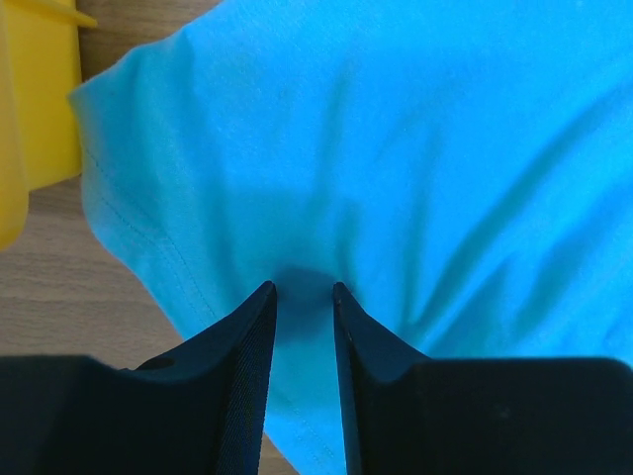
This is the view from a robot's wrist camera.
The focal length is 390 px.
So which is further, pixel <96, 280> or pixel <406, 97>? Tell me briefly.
Pixel <96, 280> is farther.
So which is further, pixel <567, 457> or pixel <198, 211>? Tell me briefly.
Pixel <198, 211> is farther.
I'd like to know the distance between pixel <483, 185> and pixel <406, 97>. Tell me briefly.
It's about 4.2 cm.
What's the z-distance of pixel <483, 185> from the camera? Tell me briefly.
Close to 13.9 cm.
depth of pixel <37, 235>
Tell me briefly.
15.0 cm from the camera.
